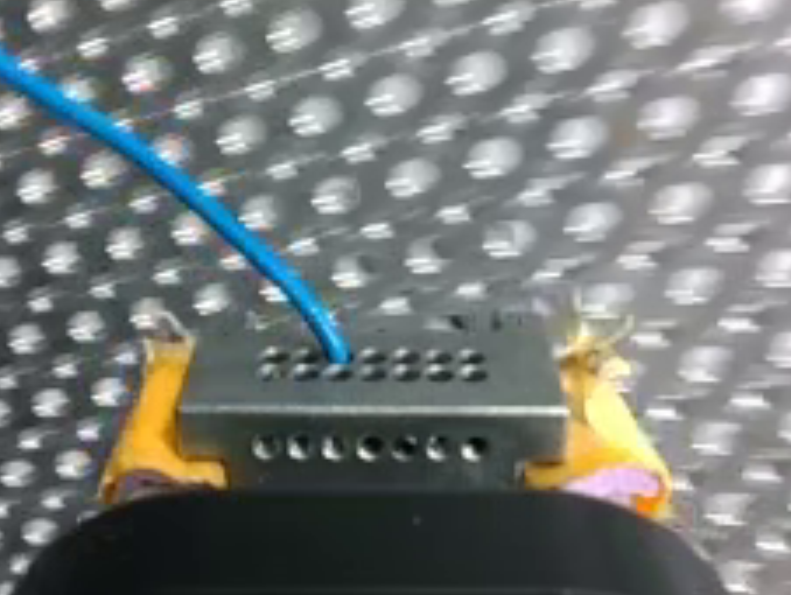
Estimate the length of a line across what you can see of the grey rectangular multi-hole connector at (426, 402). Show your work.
Physical span: about 4.2 cm
Edges: (179, 406), (561, 400)
Span in the image = sqrt((561 - 179)^2 + (406 - 400)^2) = 382 px
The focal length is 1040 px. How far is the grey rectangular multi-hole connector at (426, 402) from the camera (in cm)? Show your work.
Distance from the camera = focal length * physical span / span in the image = 1040 * 4.2 / 382 = 11.4 cm
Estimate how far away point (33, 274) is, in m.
0.29
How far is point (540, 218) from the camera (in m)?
0.25
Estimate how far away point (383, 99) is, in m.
0.25
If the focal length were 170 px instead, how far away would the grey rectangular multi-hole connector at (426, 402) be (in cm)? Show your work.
Distance from the camera = focal length * physical span / span in the image = 170 * 4.2 / 382 = 1.9 cm
